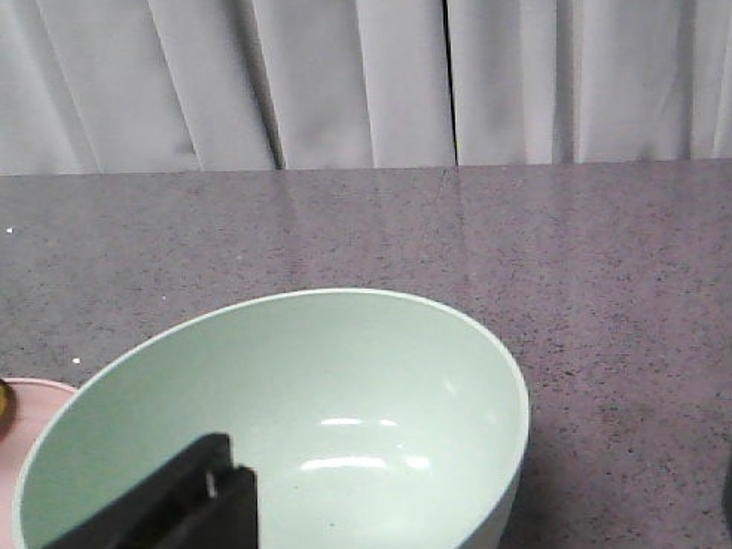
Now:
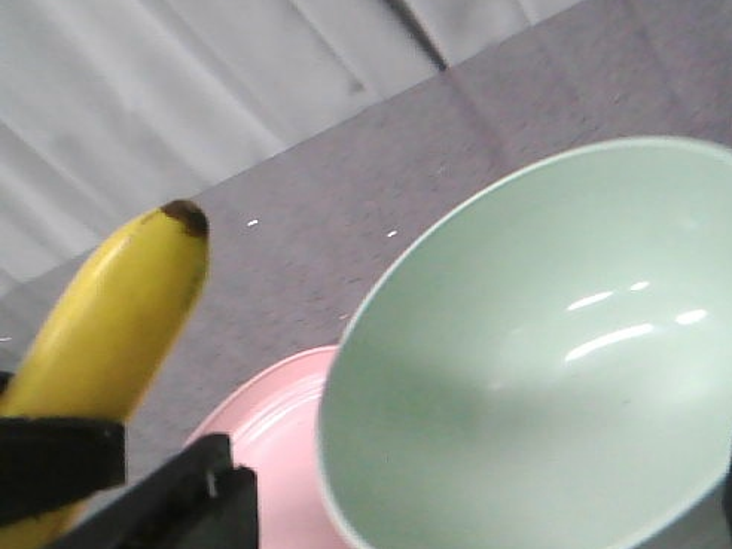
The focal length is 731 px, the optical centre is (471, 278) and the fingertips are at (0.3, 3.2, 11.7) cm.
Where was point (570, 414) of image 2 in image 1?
[276, 521]
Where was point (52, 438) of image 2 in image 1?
out of view
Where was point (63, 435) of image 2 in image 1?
out of view
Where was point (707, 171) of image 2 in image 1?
[476, 348]
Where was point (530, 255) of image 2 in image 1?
[303, 364]
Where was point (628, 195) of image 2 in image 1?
[407, 344]
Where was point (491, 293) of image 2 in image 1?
[252, 387]
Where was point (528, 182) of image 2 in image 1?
[320, 301]
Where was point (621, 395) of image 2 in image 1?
[329, 516]
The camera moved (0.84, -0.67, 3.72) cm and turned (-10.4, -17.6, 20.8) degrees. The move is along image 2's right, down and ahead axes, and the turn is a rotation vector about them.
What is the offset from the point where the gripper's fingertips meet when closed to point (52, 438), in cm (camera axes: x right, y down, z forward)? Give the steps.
In image 1: out of view, so can't triangulate
Depth ~ 21.7 cm
Right of the camera = (x - centre x) * depth / focal length = (52 - 471) * 21.7 / 731 = -12.4 cm
Down from the camera = (y - centre y) * depth / focal length = (438 - 278) * 21.7 / 731 = 4.7 cm
Offset = (right, down, depth) - fingertips = (-12.4, 4.7, 21.7) - (0.3, 3.2, 11.7) = (-12.7, 1.5, 10.0) cm
Would closing now pinch that exact spot? no
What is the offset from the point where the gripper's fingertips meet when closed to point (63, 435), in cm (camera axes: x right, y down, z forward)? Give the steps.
In image 1: out of view, so can't triangulate
Depth ~ 22.0 cm
Right of the camera = (x - centre x) * depth / focal length = (63 - 471) * 22.0 / 731 = -12.3 cm
Down from the camera = (y - centre y) * depth / focal length = (435 - 278) * 22.0 / 731 = 4.7 cm
Offset = (right, down, depth) - fingertips = (-12.3, 4.7, 22.0) - (0.3, 3.2, 11.7) = (-12.6, 1.5, 10.3) cm
Would closing now pinch that exact spot? no
